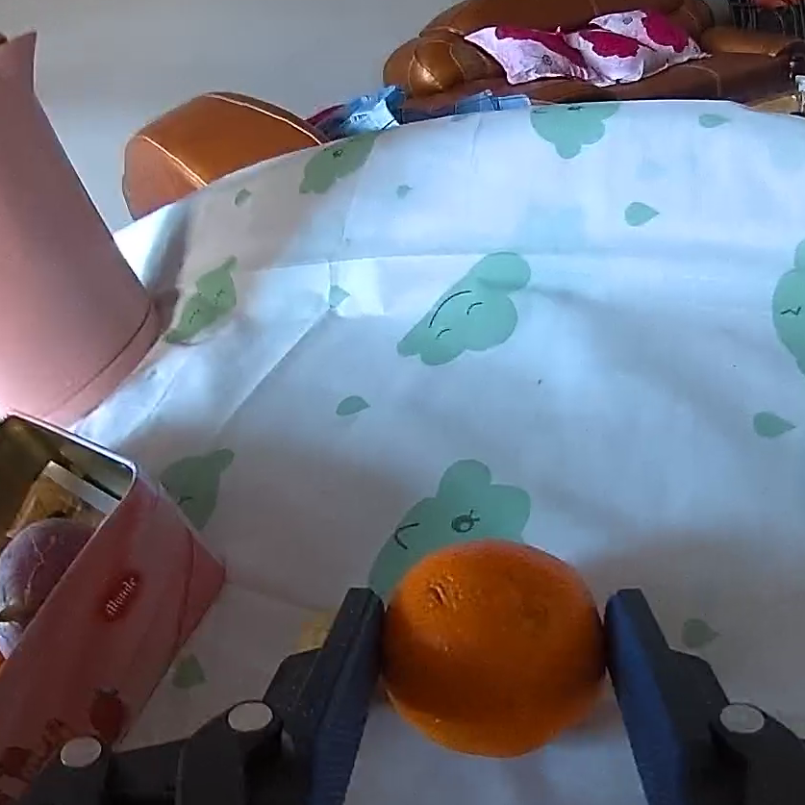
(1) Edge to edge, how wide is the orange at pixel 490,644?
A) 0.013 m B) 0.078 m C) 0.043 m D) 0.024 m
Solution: C)
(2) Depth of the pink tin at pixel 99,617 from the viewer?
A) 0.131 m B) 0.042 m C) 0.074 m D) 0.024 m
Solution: A)
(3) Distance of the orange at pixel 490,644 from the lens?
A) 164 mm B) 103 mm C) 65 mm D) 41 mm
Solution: B)
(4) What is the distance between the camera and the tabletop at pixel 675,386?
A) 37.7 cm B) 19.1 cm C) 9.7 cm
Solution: B)
